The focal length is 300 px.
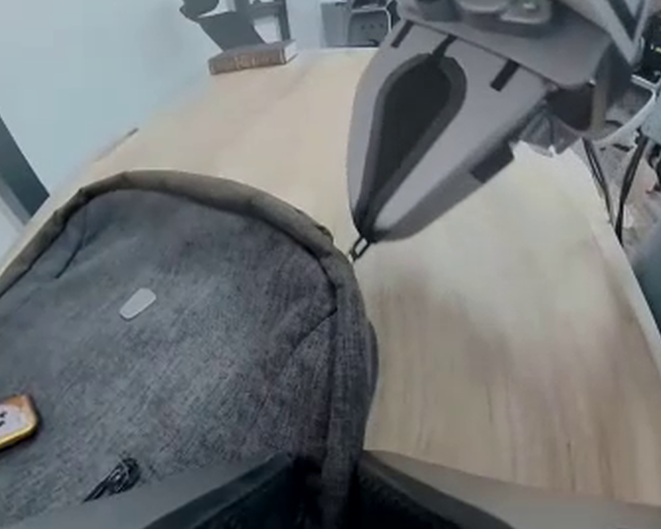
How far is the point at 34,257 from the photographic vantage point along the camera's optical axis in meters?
0.184

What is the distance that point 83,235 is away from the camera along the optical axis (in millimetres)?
195

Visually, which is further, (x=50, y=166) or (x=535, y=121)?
(x=50, y=166)

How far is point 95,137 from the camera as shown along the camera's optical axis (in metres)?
0.694

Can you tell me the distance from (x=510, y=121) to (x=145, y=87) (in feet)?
3.899

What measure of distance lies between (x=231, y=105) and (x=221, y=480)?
0.576 metres

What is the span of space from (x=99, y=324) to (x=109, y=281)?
0.114 ft

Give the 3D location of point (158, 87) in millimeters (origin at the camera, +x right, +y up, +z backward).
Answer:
(-613, 672, -940)

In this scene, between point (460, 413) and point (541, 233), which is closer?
point (460, 413)

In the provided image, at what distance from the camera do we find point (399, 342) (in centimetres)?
16.5

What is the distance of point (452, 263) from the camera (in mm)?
205

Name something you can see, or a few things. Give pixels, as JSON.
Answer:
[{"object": "grey fabric", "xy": [338, 395]}]

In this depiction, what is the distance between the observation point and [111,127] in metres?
0.750

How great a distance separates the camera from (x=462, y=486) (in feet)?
0.222

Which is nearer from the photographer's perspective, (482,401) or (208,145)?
(482,401)

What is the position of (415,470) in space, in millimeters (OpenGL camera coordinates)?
(29, -67, -82)

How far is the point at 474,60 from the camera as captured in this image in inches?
4.28

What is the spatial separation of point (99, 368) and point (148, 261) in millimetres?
75
